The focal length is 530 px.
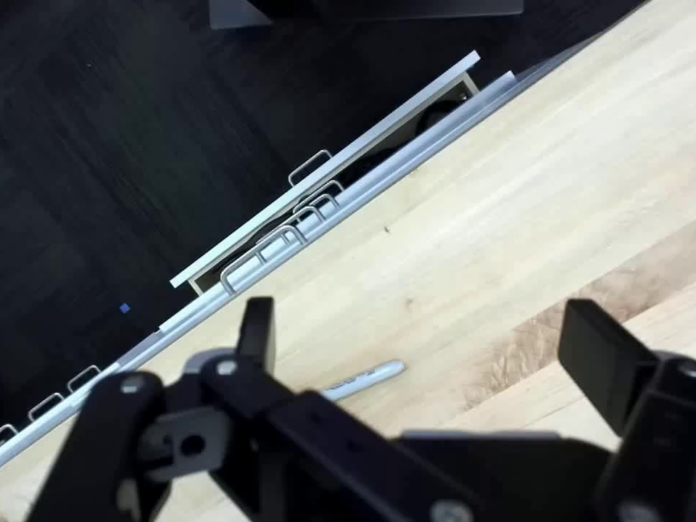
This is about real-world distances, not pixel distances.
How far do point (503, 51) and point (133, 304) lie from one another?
1.15m

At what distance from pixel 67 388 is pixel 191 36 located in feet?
3.53

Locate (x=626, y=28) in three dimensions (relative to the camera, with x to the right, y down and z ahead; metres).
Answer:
(0.193, -0.162, 0.383)

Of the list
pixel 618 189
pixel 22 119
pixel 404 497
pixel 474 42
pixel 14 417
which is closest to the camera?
pixel 404 497

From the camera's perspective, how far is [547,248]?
425mm

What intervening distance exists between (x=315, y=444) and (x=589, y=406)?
43.0cm

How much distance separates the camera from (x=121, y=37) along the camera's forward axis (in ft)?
4.22

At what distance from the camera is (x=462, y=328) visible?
0.45 metres

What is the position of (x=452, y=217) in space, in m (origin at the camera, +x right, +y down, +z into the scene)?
(0.082, -0.034, 0.426)

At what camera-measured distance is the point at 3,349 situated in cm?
154.1

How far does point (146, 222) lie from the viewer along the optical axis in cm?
140.3

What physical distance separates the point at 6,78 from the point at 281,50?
29.18 inches

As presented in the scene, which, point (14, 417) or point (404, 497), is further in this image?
point (14, 417)

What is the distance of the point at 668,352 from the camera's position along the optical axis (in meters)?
0.43

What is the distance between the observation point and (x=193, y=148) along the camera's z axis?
1340 mm

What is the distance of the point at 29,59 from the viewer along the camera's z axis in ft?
4.36

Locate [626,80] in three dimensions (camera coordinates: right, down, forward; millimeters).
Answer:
(198, -129, 392)

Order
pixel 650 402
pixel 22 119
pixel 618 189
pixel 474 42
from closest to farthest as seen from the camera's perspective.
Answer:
pixel 650 402 < pixel 618 189 < pixel 474 42 < pixel 22 119

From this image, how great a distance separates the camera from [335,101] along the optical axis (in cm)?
128.2

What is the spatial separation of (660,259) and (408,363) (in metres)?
0.21

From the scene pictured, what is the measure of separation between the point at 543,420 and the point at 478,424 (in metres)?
0.05

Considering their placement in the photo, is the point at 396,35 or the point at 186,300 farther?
the point at 186,300
